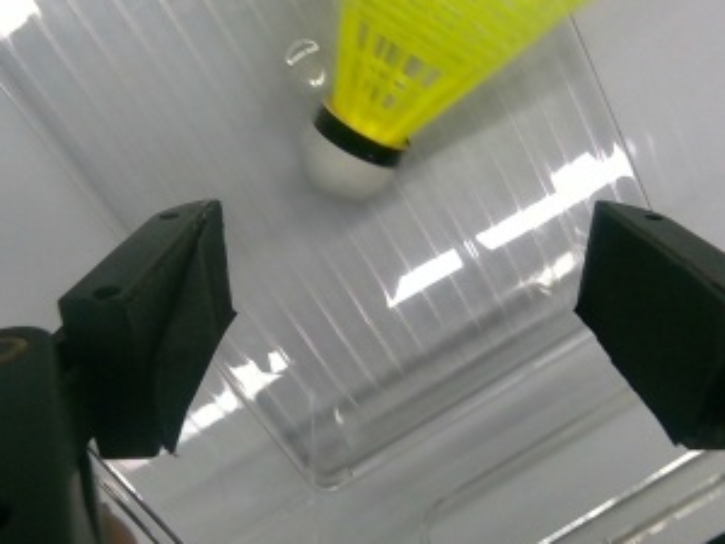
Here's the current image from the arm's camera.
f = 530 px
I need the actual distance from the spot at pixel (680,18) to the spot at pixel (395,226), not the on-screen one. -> 113 mm
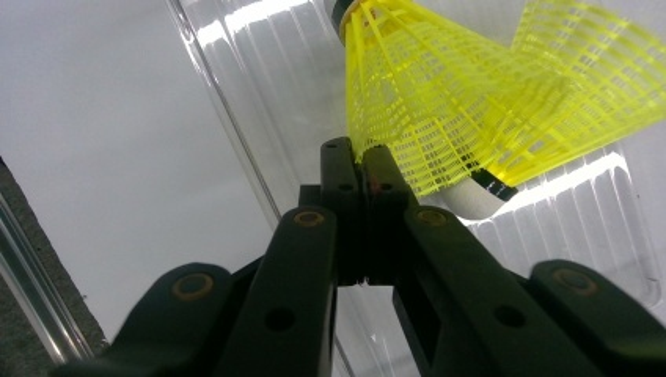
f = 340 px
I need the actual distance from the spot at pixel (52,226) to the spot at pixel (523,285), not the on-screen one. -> 189 mm
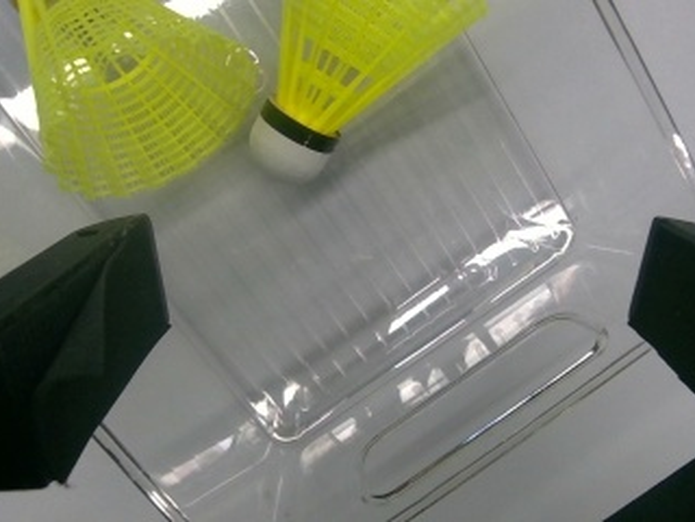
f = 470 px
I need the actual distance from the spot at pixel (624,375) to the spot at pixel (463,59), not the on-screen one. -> 155 mm
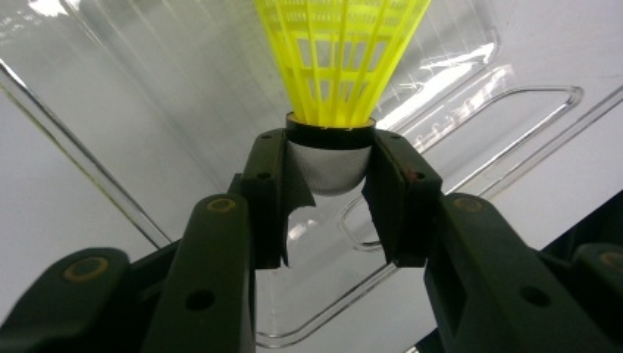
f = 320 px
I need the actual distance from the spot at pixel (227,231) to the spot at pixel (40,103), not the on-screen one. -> 110 mm
